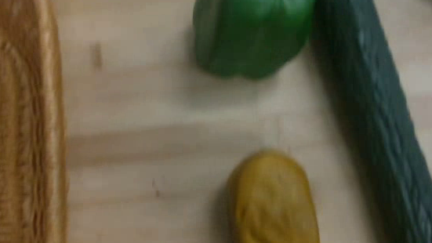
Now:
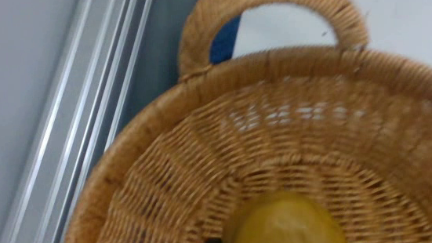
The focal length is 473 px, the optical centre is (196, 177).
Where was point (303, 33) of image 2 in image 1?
out of view
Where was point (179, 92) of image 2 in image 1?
out of view
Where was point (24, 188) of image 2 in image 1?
out of view
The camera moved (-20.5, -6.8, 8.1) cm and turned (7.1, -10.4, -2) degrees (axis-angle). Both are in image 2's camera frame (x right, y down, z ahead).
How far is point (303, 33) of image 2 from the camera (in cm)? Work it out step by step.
Same point in image 1: out of view, so can't triangulate
Depth ≈ 36.6 cm
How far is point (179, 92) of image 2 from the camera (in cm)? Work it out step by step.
Same point in image 1: out of view, so can't triangulate
Depth ≈ 29.6 cm
